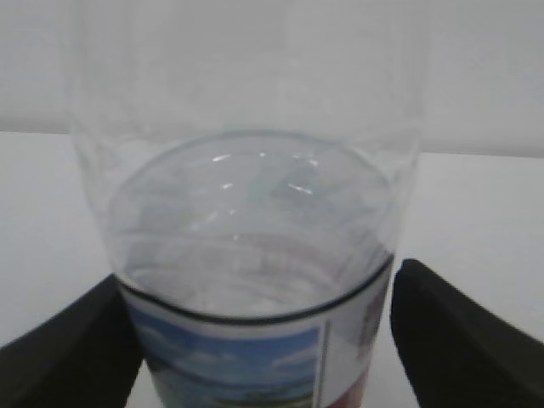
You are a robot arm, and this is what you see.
Operator: Which is at a greater distance from the camera, the surface at 120,88 or the surface at 21,247?
Robot: the surface at 120,88
Operator: how far away is the surface at 477,192 from the camera in this shot
Don't use digits.
Robot: thirty centimetres
Operator: What distance separates the surface at 138,84 from the surface at 477,192? Don't use digits.
Robot: twenty-seven centimetres
Operator: farther from camera: the surface at 138,84 or the surface at 144,389?
Robot: the surface at 138,84
